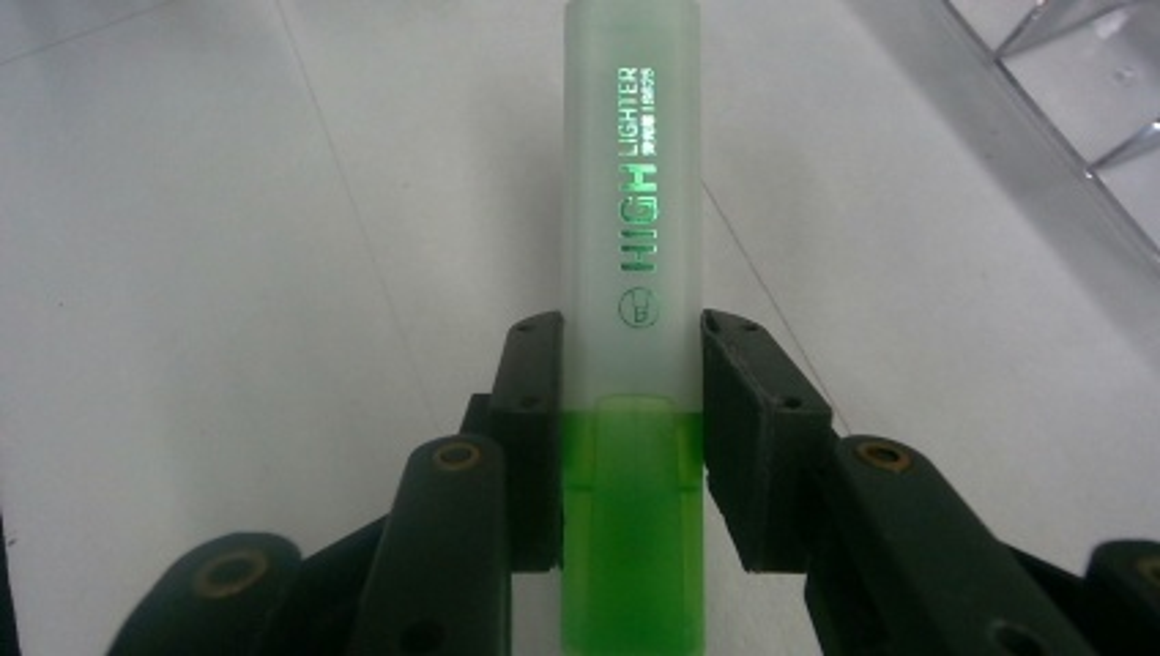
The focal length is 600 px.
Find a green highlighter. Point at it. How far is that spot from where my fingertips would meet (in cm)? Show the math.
Where the fingertips would meet: at (625, 373), depth ≈ 11.2 cm
Green highlighter: at (633, 569), depth ≈ 8.0 cm
Forward = object depth - fingertip depth = 8.0 - 11.2 = -3.2 cm
Right of the fingertips ≈ -0.2 cm
Down from the fingertips ≈ 2.4 cm
Straight-line distance = √(forward² + right² + down²) = √((-3.2)² + (-0.2)² + 2.4²) = 4.0 cm
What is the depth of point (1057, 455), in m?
0.14
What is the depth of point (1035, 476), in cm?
13.9
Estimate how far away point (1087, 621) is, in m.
0.06
